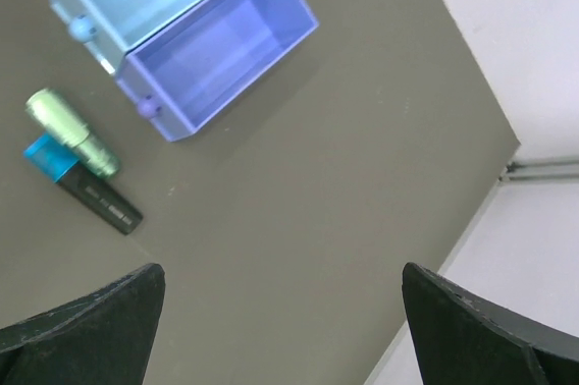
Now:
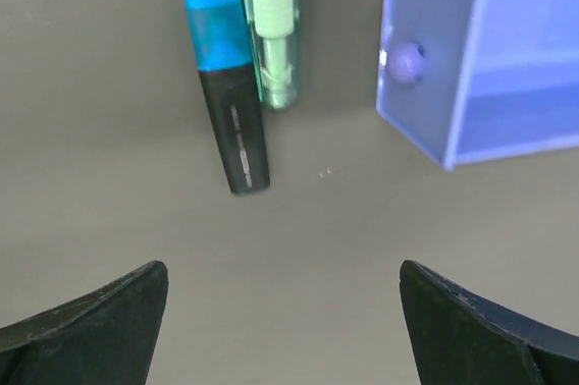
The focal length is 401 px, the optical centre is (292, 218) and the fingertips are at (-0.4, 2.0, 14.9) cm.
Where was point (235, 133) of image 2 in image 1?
[99, 200]
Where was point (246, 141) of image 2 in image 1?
[108, 200]
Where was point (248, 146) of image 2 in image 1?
[112, 202]
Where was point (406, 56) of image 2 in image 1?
[145, 105]
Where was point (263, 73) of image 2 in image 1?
[90, 162]
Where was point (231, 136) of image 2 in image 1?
[98, 203]
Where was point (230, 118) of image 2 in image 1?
[89, 194]
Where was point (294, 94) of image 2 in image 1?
[116, 161]
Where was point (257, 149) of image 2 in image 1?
[118, 201]
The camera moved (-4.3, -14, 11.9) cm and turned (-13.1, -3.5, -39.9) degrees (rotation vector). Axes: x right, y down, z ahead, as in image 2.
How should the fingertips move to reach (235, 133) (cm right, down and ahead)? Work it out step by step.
In image 1: (99, 200)
Lens distortion: small
Corrected for the turn = (99, 200) rotated by (13.1, 3.5, 39.9) degrees = (204, -5)
Parallax in y = -5 - 133 = -138 px
Pixels from centre = -5 - 218 = -223 px
Depth = (focal length · move down - pixels from centre · move ahead) / parallax = (401 · (-14) - (-223) · 11.9) / (-138) = (-5614 - (-2653.7)) / (-138) = -2960.3 / (-138) = 21.5 cm
Right of the camera = (x - centre x) · depth / focal length = (235 - 292) · 21.5 / 401 = -3.1 cm
Down from the camera = (y - centre y) · depth / focal length = (133 - 218) · 21.5 / 401 = -4.6 cm
From the fingertips = (right, down, depth) - fingertips = (-3.1, -4.6, 21.5) - (-0.4, 2.0, 14.9) = (-2.7, -6.6, 6.6) cm
Would the fingertips close on that exact spot? no
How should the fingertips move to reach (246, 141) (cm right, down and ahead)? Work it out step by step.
In image 1: (108, 200)
Lens distortion: small
Corrected for the turn = (108, 200) rotated by (13.1, 3.5, 39.9) degrees = (211, 1)
Parallax in y = 1 - 141 = -140 px
Pixels from centre = 1 - 218 = -217 px
Depth = (focal length · move down - pixels from centre · move ahead) / parallax = (401 · (-14) - (-217) · 11.9) / (-140) = (-5614 - (-2582.3)) / (-140) = -3031.7 / (-140) = 21.7 cm
Right of the camera = (x - centre x) · depth / focal length = (246 - 292) · 21.7 / 401 = -2.5 cm
Down from the camera = (y - centre y) · depth / focal length = (141 - 218) · 21.7 / 401 = -4.2 cm
From the fingertips = (right, down, depth) - fingertips = (-2.5, -4.2, 21.7) - (-0.4, 2.0, 14.9) = (-2.1, -6.2, 6.8) cm
Would the fingertips close on that exact spot? no
